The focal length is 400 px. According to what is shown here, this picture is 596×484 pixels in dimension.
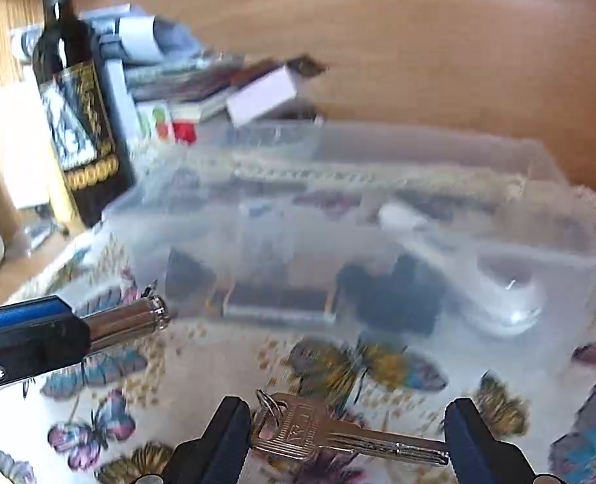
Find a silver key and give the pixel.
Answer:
(343, 436)

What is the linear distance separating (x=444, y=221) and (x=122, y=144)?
31.2 cm

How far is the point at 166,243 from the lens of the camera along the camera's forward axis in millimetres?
204

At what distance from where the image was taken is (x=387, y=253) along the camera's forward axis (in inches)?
6.61

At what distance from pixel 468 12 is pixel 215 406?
1.309 feet

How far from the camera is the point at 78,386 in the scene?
0.198 m

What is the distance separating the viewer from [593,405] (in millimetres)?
148

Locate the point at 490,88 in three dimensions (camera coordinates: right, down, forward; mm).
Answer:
(189, -166, 358)

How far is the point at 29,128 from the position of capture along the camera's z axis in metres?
0.375

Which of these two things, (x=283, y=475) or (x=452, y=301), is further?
(x=452, y=301)

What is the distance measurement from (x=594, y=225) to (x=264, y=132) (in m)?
0.260

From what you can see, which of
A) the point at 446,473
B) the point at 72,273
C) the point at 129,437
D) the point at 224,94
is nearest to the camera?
the point at 446,473

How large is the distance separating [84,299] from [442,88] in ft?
1.242

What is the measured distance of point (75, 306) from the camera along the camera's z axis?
257 millimetres

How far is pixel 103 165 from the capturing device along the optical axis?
1.151 feet

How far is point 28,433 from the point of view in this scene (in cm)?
16.8

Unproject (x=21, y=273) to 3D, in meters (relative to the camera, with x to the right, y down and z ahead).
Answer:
(-0.281, 0.018, 0.336)

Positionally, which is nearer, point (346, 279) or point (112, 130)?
point (346, 279)
